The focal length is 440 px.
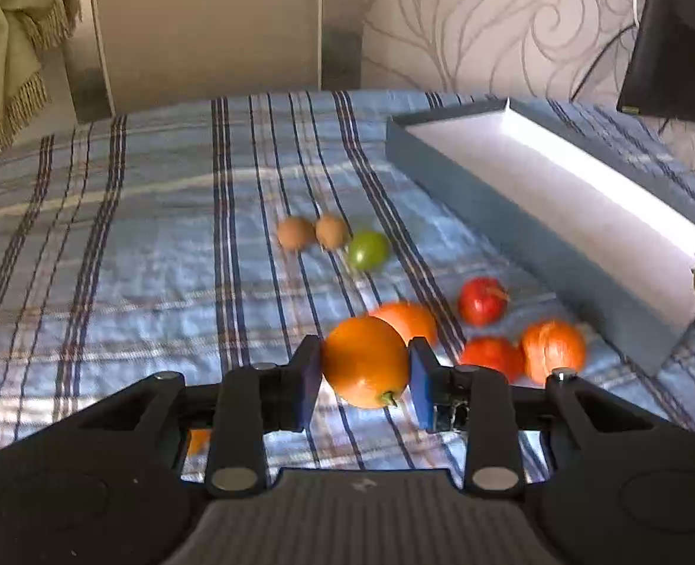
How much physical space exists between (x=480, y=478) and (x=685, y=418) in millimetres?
228

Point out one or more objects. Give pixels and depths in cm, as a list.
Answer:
- blue checked tablecloth [101,239]: 30.8 cm

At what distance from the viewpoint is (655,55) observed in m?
0.527

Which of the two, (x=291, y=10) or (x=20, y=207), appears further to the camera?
(x=291, y=10)

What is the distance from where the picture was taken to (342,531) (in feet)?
0.171

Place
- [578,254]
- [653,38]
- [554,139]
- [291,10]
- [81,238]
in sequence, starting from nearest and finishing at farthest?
[578,254] < [81,238] < [554,139] < [291,10] < [653,38]

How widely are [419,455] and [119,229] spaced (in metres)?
0.275

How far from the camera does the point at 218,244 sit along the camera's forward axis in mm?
308

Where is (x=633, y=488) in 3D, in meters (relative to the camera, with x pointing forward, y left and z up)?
(0.051, -0.042, -0.032)

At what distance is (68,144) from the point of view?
36.7 centimetres

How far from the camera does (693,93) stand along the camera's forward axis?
59.2 cm

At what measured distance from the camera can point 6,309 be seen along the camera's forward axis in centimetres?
25.2

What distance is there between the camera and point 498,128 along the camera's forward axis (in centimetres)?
43.9

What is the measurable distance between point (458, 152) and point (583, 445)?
374 millimetres

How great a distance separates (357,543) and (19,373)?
0.267 meters

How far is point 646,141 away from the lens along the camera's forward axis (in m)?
0.478

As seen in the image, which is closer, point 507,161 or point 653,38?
point 507,161

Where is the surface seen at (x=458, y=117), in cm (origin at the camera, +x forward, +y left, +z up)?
(42.1, -11.4, 16.8)
